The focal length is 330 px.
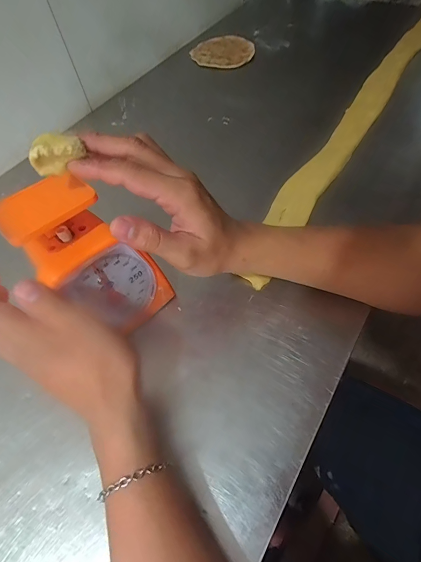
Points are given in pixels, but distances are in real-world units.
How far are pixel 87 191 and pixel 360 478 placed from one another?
1.754 ft

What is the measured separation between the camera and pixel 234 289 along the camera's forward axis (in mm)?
396

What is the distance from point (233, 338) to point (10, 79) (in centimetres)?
55.9

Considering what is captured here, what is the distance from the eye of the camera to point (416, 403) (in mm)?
1041

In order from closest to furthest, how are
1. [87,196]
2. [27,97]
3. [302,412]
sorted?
[87,196], [302,412], [27,97]

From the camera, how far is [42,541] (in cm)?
27.1

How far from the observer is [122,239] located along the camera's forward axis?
0.822 ft

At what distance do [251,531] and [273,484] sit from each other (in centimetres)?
3.8

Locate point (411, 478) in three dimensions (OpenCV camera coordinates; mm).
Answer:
(286, 281, 466)

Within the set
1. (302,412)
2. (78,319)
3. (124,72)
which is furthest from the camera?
(124,72)

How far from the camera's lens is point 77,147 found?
0.250 meters

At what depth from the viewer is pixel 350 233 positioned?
13.17 inches

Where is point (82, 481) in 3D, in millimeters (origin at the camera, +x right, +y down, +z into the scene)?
(-115, 179, 293)

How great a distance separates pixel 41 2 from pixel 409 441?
2.830 feet

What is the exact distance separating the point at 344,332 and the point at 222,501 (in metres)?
0.202

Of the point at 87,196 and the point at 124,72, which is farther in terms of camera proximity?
the point at 124,72

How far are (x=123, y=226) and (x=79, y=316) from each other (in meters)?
0.076

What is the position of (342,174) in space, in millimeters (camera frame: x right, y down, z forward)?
(202, -162, 499)

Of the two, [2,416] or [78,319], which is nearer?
[78,319]

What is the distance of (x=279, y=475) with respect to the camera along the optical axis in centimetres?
28.5

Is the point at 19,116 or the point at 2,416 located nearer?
the point at 2,416

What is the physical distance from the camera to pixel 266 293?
38.5cm

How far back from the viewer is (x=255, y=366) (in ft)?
1.101
